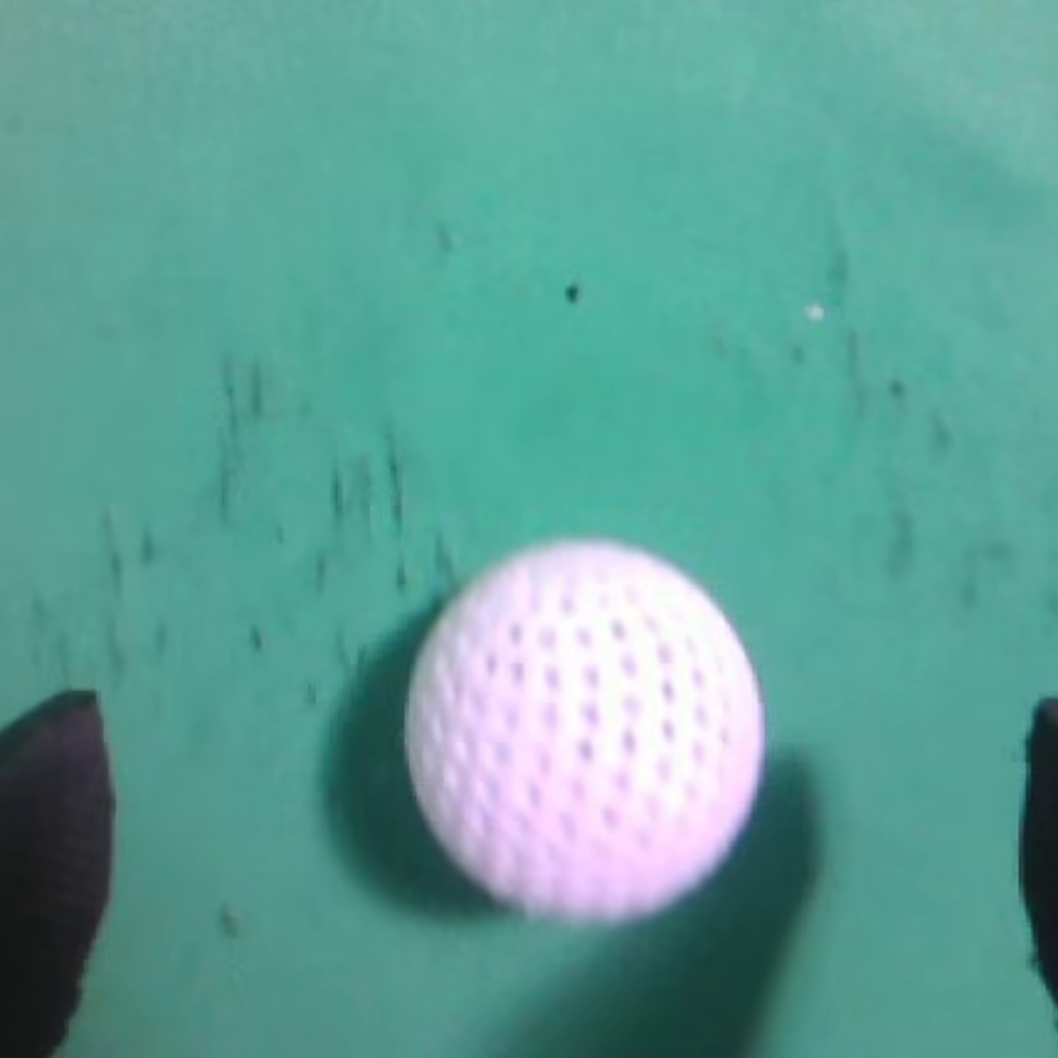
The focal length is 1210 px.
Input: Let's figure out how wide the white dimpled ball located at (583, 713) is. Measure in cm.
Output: 4 cm
